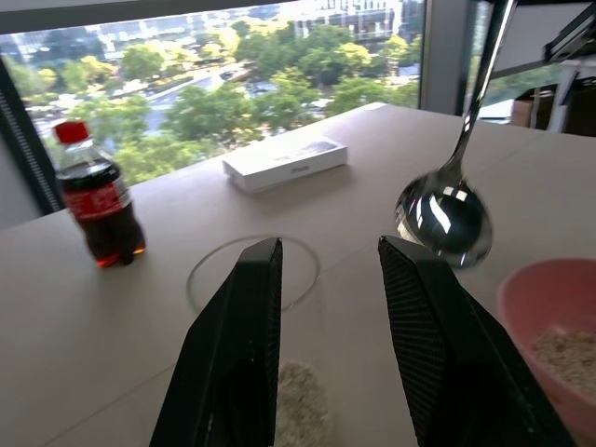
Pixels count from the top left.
How far is the white box at (x=285, y=161) away from point (x=303, y=187) (centimetres)? Tell me briefly. Around 5.5 centimetres, point to point.
So how far away from us is point (x=303, y=187) in this picture (centimetres)? Tell me briefly. About 52.0 centimetres.
Using depth, how far is point (x=323, y=433) from point (x=337, y=182) (centimetres)? Tell me briefly. About 36.4 centimetres apart.
Checking: how far is the white box at (x=285, y=161) from my camera right now (centimetres)? Tell me briefly. 54.6 centimetres.
From this vantage point, how far off is point (x=337, y=182) (centimetres)? Tell me briefly. Roughly 52.3 centimetres from the viewpoint.
At what distance from the camera does point (x=323, y=433) appear (centimetres)? Tell me briefly. 21.1 centimetres or so.
